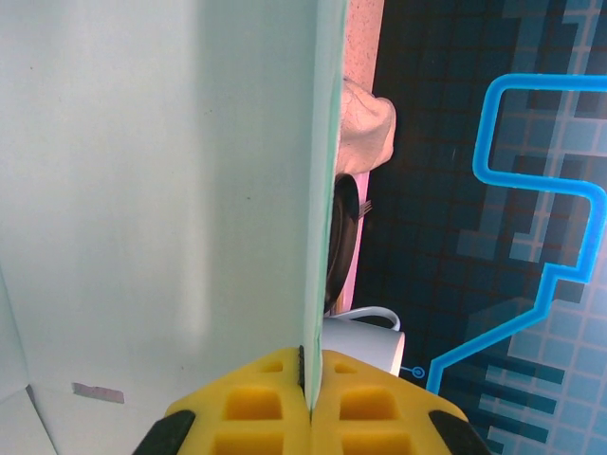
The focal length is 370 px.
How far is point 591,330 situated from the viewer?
44.7 cm

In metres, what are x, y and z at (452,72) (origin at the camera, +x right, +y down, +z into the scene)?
(0.185, -0.199, 0.461)

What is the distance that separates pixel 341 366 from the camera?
3.14 inches

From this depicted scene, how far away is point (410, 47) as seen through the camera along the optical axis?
47.5 centimetres

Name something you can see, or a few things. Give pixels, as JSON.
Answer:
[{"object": "upright panel", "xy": [141, 191]}]

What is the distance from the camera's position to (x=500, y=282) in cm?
47.7

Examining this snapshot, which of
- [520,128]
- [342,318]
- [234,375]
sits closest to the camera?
[234,375]

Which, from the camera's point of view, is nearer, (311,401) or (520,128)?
(311,401)

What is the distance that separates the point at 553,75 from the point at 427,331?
13.94 inches

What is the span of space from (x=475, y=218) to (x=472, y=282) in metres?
0.085

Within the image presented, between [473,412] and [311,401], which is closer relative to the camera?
[311,401]

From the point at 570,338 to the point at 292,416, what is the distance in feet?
1.727

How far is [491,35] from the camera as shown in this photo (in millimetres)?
440

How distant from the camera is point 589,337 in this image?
44.9 centimetres

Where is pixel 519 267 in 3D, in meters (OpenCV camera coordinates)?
(0.271, 0.046, 0.466)

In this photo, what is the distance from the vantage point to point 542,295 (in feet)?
1.511

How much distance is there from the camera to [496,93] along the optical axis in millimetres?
447

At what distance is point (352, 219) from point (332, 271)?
6.6 cm
